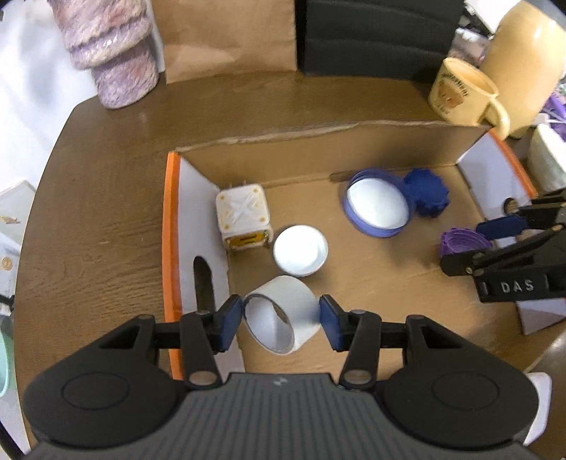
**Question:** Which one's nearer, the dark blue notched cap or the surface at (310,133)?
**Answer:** The surface at (310,133).

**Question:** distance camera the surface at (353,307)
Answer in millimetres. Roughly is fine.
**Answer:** About 203 millimeters.

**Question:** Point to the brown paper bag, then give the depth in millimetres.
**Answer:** (226,35), 294 millimeters

